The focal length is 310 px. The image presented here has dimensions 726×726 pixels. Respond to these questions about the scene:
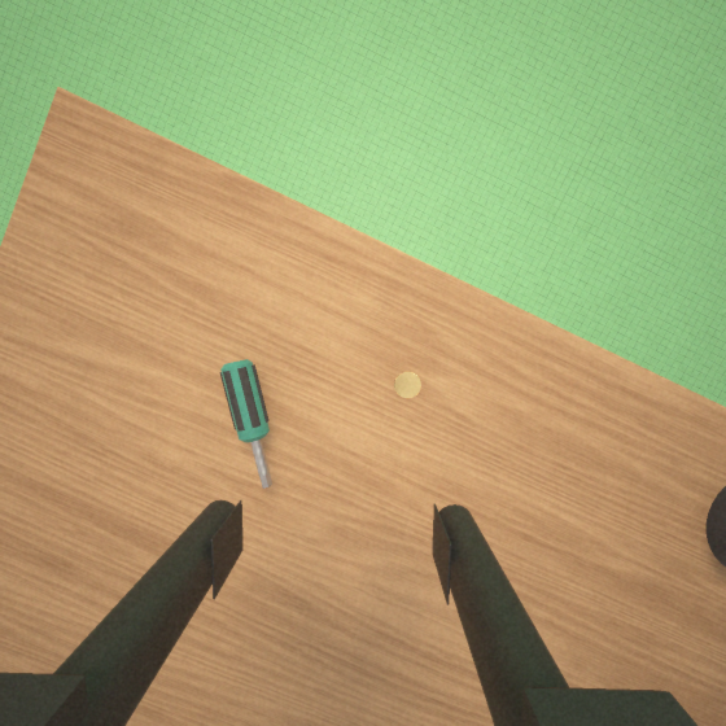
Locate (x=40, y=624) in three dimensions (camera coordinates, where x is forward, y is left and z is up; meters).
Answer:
(0.253, 0.262, -0.212)

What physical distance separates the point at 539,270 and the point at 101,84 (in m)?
1.250

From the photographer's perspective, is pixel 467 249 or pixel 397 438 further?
pixel 467 249

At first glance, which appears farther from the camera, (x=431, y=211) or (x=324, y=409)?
(x=431, y=211)

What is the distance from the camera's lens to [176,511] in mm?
245

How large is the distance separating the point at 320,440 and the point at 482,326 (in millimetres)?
150

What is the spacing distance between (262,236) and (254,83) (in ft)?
2.893

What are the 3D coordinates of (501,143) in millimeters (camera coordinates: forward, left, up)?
(820, -363, 578)

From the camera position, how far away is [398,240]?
2.758 feet

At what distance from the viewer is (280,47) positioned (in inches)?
31.51

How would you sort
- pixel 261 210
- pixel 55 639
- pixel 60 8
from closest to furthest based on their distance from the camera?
1. pixel 261 210
2. pixel 55 639
3. pixel 60 8

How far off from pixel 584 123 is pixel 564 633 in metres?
1.097

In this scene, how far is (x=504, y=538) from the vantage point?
0.247 meters

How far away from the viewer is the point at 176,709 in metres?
0.260

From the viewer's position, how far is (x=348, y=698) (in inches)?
10.19

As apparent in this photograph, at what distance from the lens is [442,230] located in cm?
83.8

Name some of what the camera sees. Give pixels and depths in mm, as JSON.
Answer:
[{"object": "coin", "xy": [407, 384], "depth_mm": 235}, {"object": "screwdriver", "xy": [248, 410], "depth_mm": 216}]

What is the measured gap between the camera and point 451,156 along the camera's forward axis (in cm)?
82.3
